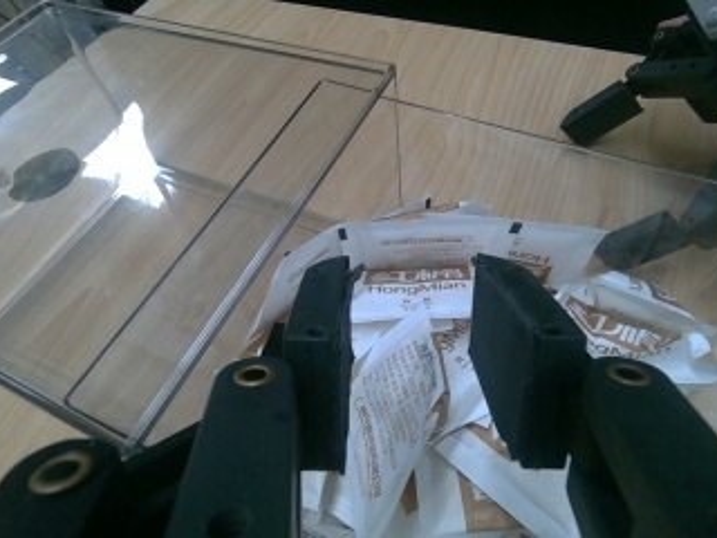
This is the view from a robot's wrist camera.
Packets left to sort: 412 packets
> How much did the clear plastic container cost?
Can't tell from the photo.
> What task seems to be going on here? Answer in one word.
Picking
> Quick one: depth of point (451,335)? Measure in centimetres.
around 17.3 cm
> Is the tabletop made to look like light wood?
Yes, the tabletop has a light wood look.
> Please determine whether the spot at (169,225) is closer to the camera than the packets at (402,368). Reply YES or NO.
NO
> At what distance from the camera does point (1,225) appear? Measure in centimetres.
around 26.2 cm
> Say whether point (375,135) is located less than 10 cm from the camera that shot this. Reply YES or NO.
NO
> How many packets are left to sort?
412 packets
